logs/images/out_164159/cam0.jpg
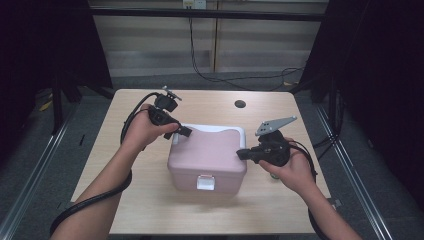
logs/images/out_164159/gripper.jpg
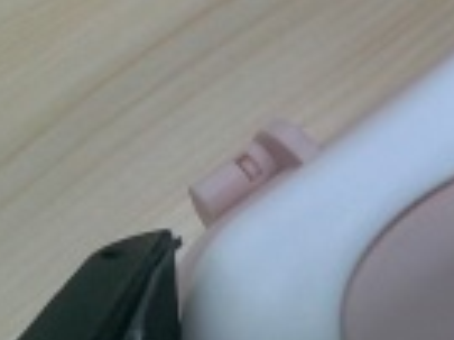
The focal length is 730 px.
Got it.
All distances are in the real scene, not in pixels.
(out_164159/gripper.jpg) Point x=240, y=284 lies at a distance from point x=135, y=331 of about 2cm.
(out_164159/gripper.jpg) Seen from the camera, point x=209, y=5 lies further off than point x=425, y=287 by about 20cm.
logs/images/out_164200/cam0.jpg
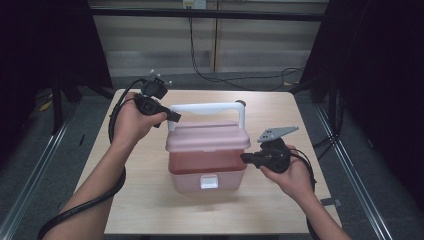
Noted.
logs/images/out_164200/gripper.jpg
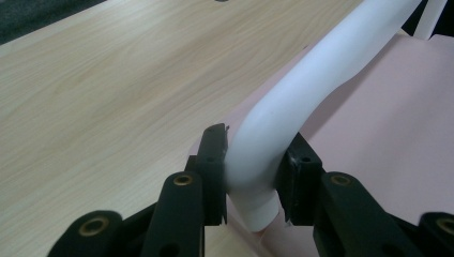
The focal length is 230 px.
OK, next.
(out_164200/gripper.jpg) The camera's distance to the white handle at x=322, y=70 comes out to 9cm.
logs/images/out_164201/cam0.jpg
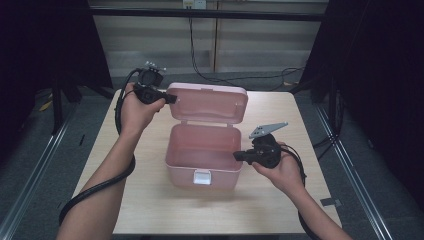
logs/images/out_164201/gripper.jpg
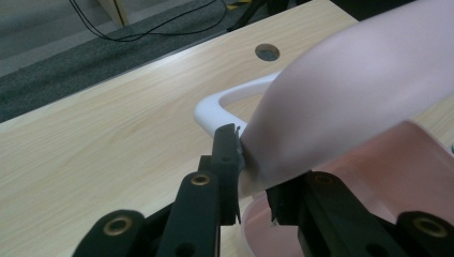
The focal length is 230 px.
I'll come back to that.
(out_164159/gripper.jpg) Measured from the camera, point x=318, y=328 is 10cm away.
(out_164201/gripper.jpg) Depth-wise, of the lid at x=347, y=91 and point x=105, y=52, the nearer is the lid at x=347, y=91.
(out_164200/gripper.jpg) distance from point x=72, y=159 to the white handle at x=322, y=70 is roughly 32cm
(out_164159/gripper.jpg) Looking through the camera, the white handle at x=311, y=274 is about 10cm away.
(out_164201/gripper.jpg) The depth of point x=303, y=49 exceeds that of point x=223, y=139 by 37cm.
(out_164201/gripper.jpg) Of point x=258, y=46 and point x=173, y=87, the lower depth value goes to point x=173, y=87.
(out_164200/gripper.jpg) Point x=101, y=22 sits 37cm from the camera.
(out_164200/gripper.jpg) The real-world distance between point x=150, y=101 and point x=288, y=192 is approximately 29cm.
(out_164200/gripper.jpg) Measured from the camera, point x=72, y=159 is 30cm away.
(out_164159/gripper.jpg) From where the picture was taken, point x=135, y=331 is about 8cm away.
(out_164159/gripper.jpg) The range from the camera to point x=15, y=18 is 29cm.
